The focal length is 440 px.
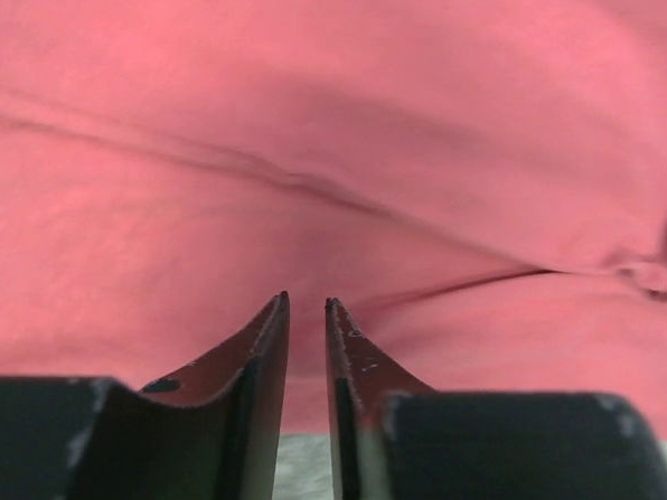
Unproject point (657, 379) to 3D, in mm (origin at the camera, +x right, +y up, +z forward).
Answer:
(187, -75, 253)

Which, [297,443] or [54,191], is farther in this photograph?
[297,443]

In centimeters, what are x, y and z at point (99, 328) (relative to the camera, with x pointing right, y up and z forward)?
(-8.6, -2.9, 15.7)

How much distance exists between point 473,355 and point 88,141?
183 millimetres

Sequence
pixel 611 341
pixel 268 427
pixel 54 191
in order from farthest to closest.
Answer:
pixel 611 341, pixel 54 191, pixel 268 427

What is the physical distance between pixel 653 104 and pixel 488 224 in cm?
9.1

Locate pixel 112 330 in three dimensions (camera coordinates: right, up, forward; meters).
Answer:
(-0.081, -0.030, 0.158)

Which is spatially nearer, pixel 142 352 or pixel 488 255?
pixel 142 352

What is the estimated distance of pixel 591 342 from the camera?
0.229 metres

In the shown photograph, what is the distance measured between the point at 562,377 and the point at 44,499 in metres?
0.252

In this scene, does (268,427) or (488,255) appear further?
(488,255)

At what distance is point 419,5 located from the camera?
0.153m

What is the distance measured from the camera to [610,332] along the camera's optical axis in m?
0.230

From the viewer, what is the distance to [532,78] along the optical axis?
0.174 metres

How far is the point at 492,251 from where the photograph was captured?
0.194m

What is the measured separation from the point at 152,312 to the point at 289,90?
0.310 feet

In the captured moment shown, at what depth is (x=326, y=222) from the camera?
0.553 ft

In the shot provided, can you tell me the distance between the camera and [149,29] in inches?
5.24

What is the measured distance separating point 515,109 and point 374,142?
0.061m

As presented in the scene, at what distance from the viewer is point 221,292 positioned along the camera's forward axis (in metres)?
0.166

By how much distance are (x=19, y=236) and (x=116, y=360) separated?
5.6 centimetres

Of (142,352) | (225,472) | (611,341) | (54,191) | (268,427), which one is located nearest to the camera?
(225,472)

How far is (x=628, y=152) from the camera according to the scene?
19.8cm
